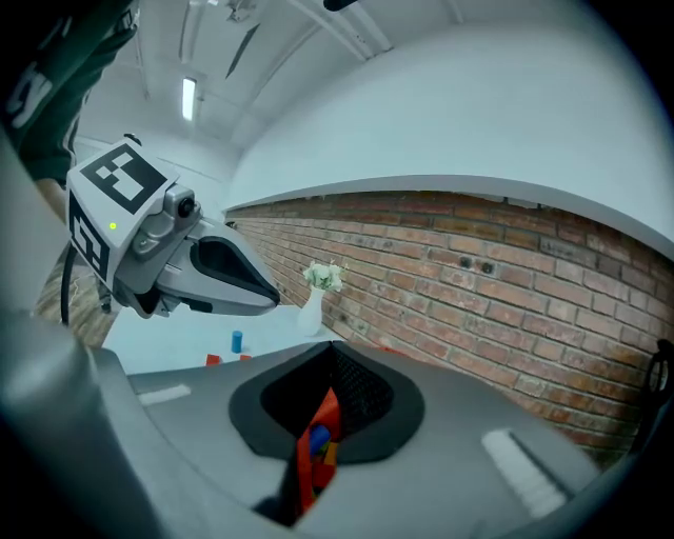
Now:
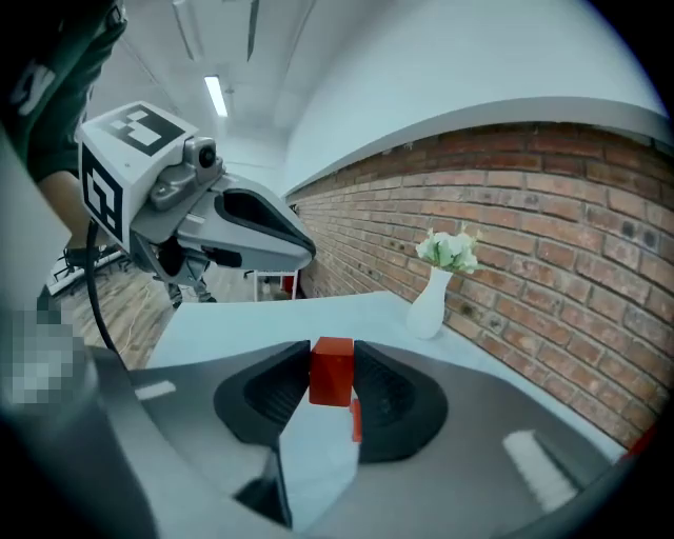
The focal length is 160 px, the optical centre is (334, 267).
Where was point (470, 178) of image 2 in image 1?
[352, 227]
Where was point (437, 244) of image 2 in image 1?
[313, 271]
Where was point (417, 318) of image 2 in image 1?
[303, 321]
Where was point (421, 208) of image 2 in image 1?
[321, 245]
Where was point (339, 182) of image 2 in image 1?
[272, 212]
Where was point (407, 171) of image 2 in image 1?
[317, 215]
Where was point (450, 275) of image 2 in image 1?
[323, 292]
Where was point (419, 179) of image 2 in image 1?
[323, 223]
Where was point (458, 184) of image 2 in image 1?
[345, 231]
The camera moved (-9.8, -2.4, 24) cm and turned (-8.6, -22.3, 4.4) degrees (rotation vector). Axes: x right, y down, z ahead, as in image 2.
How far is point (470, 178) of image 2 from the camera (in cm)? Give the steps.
Same point in image 1: (352, 227)
Lens distortion: too large to triangulate
Depth by eye ≈ 38.6 cm
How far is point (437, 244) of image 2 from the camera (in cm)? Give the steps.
Same point in image 1: (313, 271)
Lens distortion: too large to triangulate
Depth by eye ≈ 36.0 cm
